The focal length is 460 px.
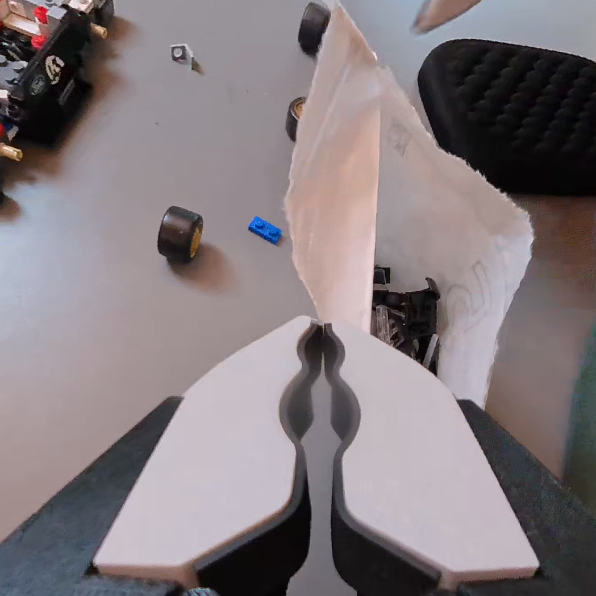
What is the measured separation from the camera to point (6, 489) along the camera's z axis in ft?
0.553

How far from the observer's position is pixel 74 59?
25.9 cm

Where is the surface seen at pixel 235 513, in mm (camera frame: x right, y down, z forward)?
(-9, 34, 67)

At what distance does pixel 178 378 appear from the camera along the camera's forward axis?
0.664ft

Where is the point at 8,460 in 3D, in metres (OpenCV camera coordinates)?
(-0.109, 0.064, 0.174)

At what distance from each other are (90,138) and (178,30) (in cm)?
10.4

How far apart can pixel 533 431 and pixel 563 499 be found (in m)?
0.181

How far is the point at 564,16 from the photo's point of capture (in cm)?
43.8

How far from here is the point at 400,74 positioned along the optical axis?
0.342 metres

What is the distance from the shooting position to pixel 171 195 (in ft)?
0.820

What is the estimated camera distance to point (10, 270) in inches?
8.34

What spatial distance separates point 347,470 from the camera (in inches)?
2.93

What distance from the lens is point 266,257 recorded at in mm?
244

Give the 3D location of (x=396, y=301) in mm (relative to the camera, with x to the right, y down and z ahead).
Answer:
(39, 4, 178)

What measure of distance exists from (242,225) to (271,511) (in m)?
0.197
